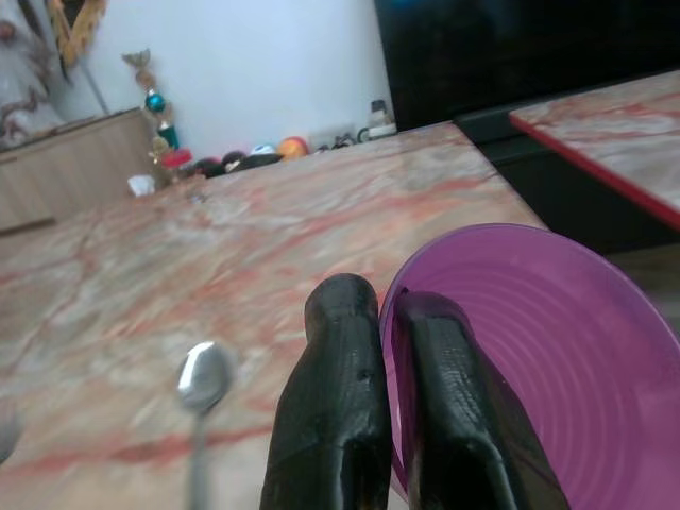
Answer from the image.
- can see the metal spoon: yes
- the point at (380, 273) depth: 42 centimeters
